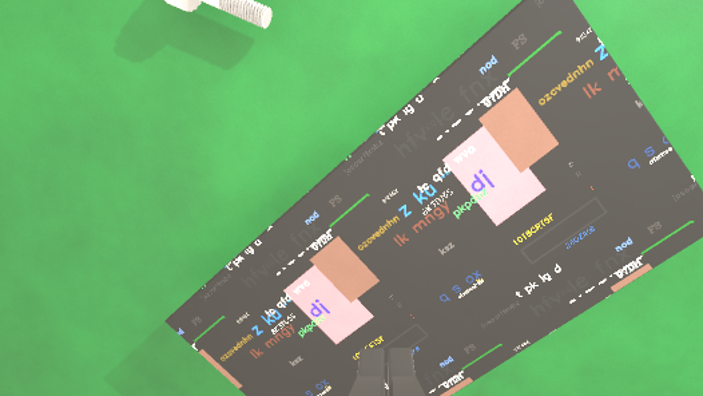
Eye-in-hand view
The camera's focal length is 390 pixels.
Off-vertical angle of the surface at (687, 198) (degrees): 90
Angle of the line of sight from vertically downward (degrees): 16
